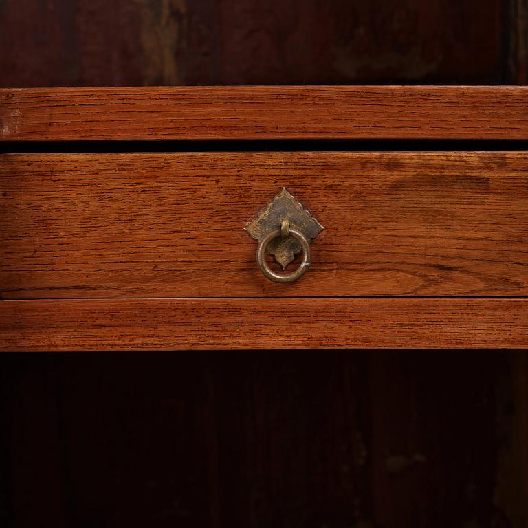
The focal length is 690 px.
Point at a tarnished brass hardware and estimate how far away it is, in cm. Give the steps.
Pixel: (284, 235)
Opposite edges: (281, 282), (285, 189)
Apparent size = sqrt((285 - 281)^2 + (282 - 189)^2) = 93 px
Real size: about 6.8 cm
Distance from the camera = focal length * real size / apparent size = 690 * 6.8 / 93 = 50.5 cm
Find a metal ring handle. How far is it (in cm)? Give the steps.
Pixel: (269, 269)
Opposite edges: (258, 262), (311, 250)
Apparent size = sqrt((311 - 258)^2 + (262 - 250)^2) = 54 px
Real size: about 3.9 cm
Distance from the camera = focal length * real size / apparent size = 690 * 3.9 / 54 = 49.8 cm
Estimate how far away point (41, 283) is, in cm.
52.1
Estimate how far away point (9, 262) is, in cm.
52.0
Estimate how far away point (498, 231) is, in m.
0.519
